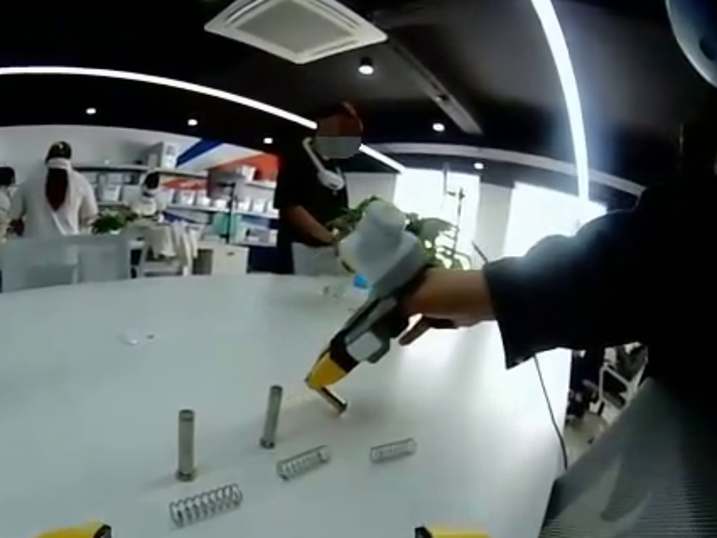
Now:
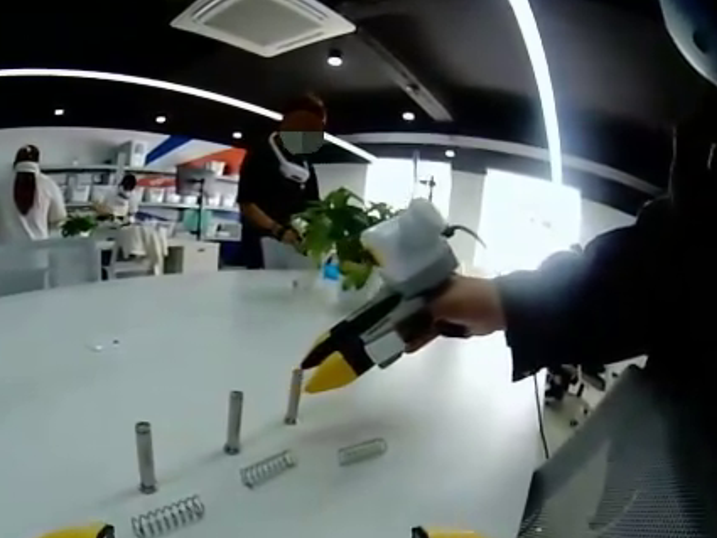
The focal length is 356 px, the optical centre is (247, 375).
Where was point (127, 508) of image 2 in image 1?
[164, 493]
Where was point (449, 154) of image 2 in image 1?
[478, 166]
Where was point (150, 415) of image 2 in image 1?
[190, 404]
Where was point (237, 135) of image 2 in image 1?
[267, 141]
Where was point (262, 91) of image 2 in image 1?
[294, 98]
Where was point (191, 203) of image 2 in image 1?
[221, 206]
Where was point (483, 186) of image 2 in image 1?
[510, 199]
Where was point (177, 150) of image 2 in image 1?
[209, 154]
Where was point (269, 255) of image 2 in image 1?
[299, 261]
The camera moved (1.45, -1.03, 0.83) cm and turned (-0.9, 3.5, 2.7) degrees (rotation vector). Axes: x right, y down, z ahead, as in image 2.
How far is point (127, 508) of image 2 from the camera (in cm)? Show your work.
In image 1: (164, 493)
Lens distortion: too large to triangulate
Depth ≈ 23.9 cm
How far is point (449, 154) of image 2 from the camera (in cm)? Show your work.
In image 1: (478, 166)
Lens distortion: too large to triangulate
Depth ≈ 331.2 cm
